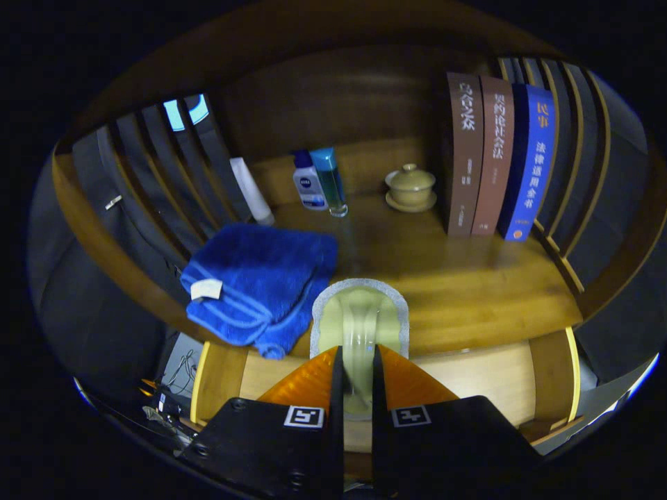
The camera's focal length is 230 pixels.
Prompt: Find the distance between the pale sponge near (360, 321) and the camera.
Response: 13.6 centimeters

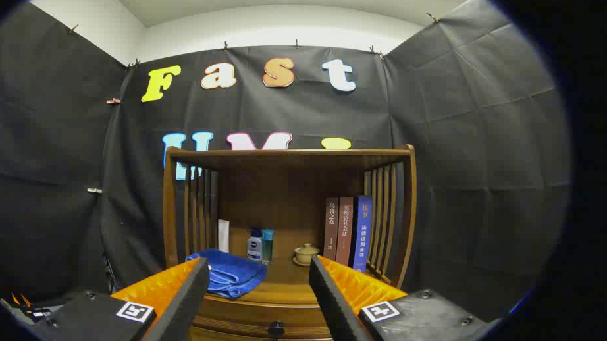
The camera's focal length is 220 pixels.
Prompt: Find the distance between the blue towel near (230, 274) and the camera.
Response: 42.2 centimeters

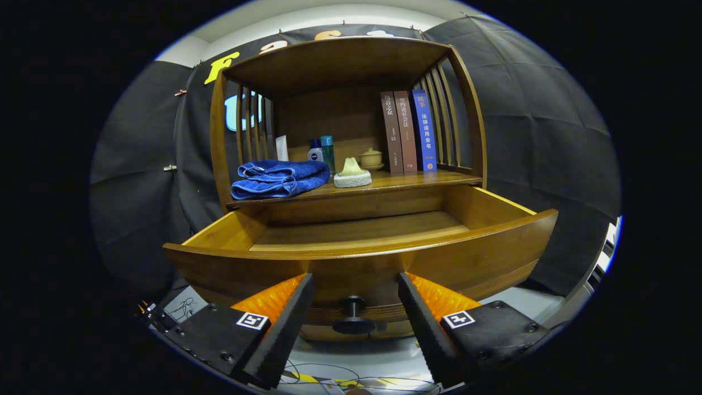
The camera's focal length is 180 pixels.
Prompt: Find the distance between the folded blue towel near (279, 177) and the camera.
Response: 33.4 centimeters

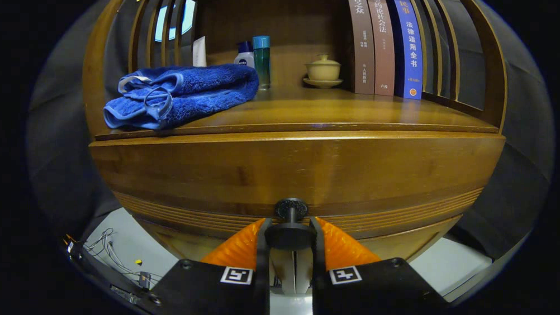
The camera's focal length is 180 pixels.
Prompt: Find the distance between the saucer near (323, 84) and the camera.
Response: 32.5 centimeters

